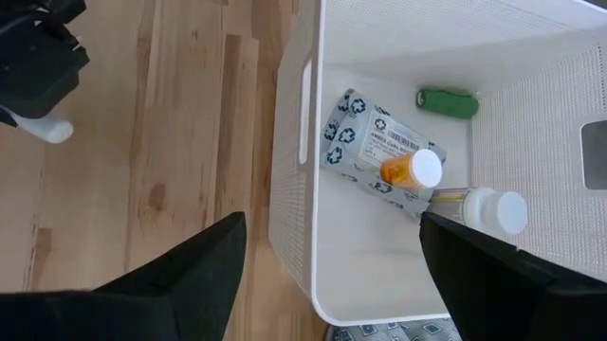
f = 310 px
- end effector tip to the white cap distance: 10.8 in
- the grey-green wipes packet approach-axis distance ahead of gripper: 11.7 in
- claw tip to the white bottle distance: 13.0 in
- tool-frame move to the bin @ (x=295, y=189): 0.9 in left, then 1.9 in down, then 5.3 in forward
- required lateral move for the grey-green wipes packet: right
